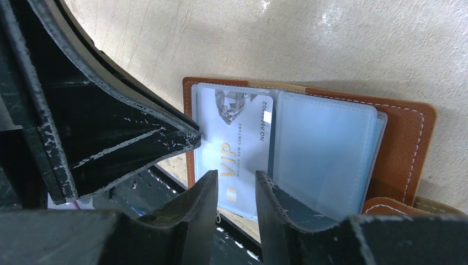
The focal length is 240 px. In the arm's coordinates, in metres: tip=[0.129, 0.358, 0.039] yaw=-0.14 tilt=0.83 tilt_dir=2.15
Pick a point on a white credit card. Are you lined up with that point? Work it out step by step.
White credit card: at (233, 110)
Where the gripper would land if lowered straight down: (248, 171)
Gap right in the image ~ -0.011 m
Gap up in the image ~ 0.040 m
Image right, in the arm's axes = (cos(yaw), sin(yaw)) = (cos(-0.14), sin(-0.14)) = (0.990, -0.140)
Image up, in the arm's axes = (-sin(yaw), cos(yaw)) = (0.140, 0.990)
Move = gap right * image right + gap up * image up = -0.011 * (0.990, -0.140) + 0.040 * (0.140, 0.990) = (-0.005, 0.041) m
New position = tip + move = (0.129, 0.358) + (-0.005, 0.041) = (0.124, 0.399) m
Length of the move = sqrt((-0.005)**2 + 0.041**2) = 0.041 m
Lined up (within 0.02 m)? 0.041 >= 0.02, so no
